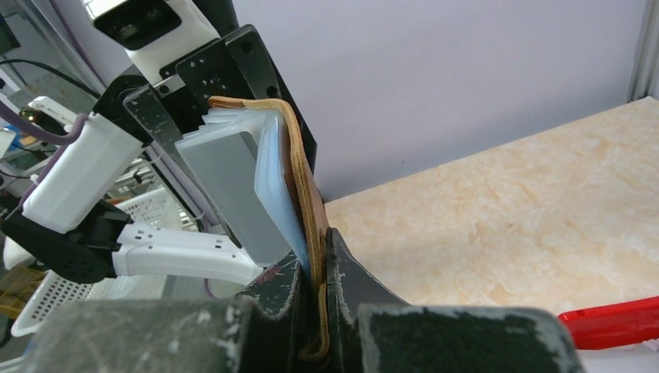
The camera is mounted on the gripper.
From the camera's viewpoint, the farther of the spot at pixel column 341, row 52 and the spot at pixel column 162, row 277 is the spot at pixel column 162, row 277.
Along the camera's viewing axis, the spot at pixel column 102, row 290 is 78.2 cm out.
The spot at pixel column 273, row 20 is farther from the camera than the spot at pixel column 80, row 210 by 20.9 cm.
The spot at pixel column 311, row 209 sits 11.3 cm from the camera.
The actual distance between the spot at pixel column 341, row 52 and the spot at pixel column 311, row 209 is close to 58.1 cm.
The estimated distance from the spot at pixel column 80, row 210 to the spot at pixel column 512, row 275 is 57.6 cm.
